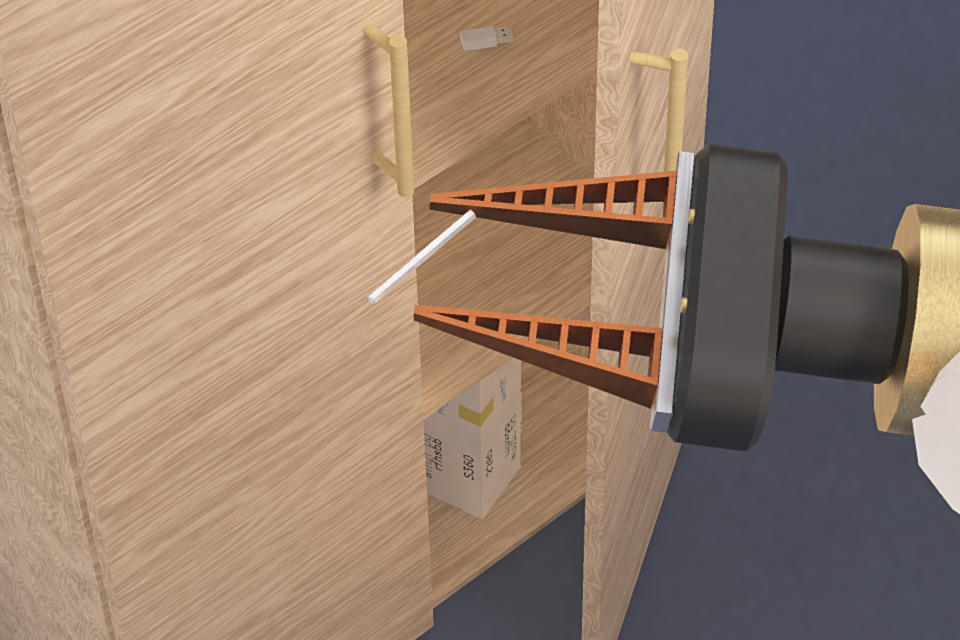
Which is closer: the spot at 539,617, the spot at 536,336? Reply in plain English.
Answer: That would be the spot at 536,336.
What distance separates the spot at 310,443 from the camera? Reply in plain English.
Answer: Maybe 187 centimeters.
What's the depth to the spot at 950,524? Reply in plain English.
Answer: Looks like 224 centimeters.
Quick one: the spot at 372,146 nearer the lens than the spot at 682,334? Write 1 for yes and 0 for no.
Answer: 0
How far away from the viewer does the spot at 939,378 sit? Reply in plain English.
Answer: About 83 centimeters.
